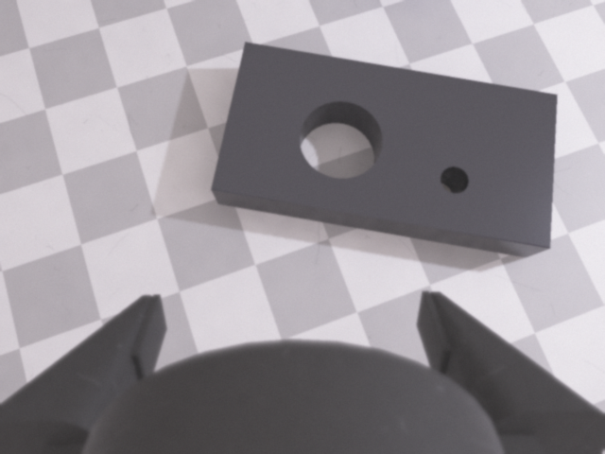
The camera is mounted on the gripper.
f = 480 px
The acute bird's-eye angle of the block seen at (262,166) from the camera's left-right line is 10 deg.
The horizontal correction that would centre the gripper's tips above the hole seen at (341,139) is 9.9 centimetres.
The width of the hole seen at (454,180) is 1.5 centimetres.
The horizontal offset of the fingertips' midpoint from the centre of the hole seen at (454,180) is 11.1 centimetres.
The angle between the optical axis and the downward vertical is 14 deg.
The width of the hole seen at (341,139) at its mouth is 4.4 centimetres.
